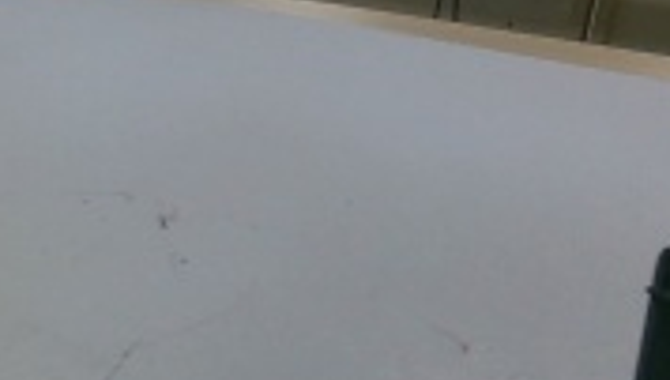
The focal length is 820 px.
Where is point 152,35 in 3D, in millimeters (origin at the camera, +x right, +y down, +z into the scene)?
(-96, -81, 423)

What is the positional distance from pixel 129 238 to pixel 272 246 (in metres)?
0.045

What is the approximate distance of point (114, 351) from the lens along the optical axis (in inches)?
8.09

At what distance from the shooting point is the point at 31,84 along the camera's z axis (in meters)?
0.358

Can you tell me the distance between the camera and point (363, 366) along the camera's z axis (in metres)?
0.210

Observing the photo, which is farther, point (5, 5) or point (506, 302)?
point (5, 5)

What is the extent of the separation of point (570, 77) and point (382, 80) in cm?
8.5

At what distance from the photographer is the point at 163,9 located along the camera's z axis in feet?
1.528

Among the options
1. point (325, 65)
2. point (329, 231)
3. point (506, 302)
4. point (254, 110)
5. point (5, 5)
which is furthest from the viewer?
point (5, 5)

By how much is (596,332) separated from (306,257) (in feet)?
0.269

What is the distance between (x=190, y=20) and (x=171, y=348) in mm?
278

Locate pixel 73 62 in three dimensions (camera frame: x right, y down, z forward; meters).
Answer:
(-0.127, -0.062, 0.385)

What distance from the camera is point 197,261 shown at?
246mm

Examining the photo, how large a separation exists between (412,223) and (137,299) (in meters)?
0.095

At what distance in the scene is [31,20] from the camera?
439mm

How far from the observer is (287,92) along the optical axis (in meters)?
0.367

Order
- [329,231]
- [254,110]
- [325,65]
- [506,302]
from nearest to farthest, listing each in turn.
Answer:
[506,302] → [329,231] → [254,110] → [325,65]

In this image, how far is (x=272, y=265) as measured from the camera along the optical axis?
246 millimetres

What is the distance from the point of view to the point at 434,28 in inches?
20.90

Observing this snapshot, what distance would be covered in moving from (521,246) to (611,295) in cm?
3.1

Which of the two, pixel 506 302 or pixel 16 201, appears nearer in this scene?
pixel 506 302

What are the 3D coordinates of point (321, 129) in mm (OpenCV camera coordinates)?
(-7, -24, 335)

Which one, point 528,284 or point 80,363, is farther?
point 528,284
